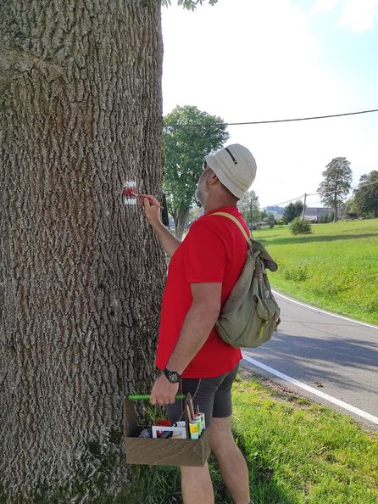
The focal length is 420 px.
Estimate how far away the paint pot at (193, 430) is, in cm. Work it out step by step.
Endpoints: (194, 421), (194, 439)
Actual size ~ 8.4 cm
Size in the image = 439 - 421 = 18 px
Depth = focal length * actual size / size in the image = 420 * 8.4 / 18 = 196.0 cm
